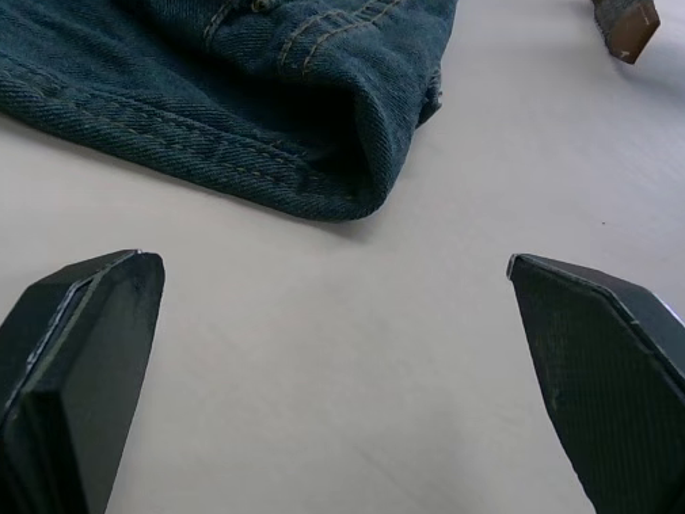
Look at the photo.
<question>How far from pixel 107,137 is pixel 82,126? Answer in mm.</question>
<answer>Approx. 7 mm</answer>
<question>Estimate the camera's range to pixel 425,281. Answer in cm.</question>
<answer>Approx. 14.8 cm</answer>
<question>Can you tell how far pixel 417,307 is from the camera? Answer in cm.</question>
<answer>Approx. 14.2 cm</answer>
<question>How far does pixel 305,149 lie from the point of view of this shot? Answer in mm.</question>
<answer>Approx. 150 mm</answer>
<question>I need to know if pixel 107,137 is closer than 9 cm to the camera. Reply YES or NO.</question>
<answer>NO</answer>
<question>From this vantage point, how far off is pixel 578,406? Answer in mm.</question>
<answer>Approx. 80 mm</answer>
